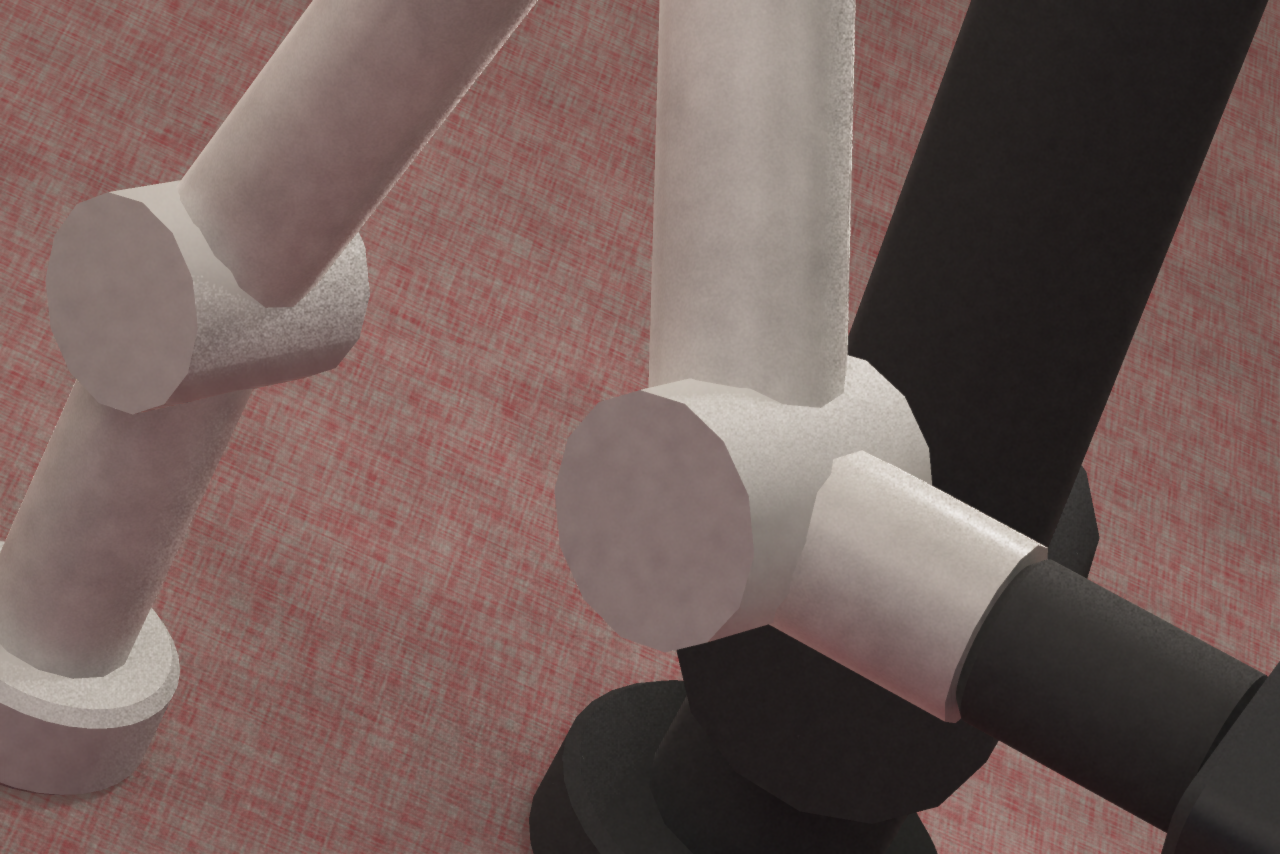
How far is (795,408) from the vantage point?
44.22 inches

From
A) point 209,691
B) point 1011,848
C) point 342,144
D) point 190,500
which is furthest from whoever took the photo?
point 1011,848

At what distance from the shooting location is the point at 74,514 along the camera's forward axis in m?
1.372

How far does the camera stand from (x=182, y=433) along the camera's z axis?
1.353 metres

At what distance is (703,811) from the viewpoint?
145.5cm

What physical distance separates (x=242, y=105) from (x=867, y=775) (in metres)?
0.278

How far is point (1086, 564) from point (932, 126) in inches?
6.88

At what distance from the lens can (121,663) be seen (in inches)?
55.73

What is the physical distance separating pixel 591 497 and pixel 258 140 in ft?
0.695

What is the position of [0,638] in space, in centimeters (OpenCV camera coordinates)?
(-18.8, 6.2, 140.1)

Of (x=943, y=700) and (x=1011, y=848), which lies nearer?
(x=943, y=700)

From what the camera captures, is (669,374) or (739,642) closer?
(669,374)

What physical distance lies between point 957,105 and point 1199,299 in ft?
2.082

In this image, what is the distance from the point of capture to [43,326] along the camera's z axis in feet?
5.255

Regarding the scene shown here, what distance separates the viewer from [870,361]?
138.0 cm

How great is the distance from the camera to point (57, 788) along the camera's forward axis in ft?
4.616

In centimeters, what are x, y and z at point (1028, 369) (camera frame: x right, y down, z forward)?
(11.0, -1.6, 135.6)

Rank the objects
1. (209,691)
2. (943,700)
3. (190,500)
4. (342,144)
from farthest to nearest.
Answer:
1. (209,691)
2. (190,500)
3. (342,144)
4. (943,700)

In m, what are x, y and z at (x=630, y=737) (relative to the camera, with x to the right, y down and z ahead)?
(-0.003, 0.097, 1.494)

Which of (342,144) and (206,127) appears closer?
(342,144)

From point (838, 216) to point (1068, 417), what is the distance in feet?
0.820

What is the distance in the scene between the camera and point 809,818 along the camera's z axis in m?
1.442

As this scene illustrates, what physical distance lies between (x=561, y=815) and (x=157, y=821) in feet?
0.417
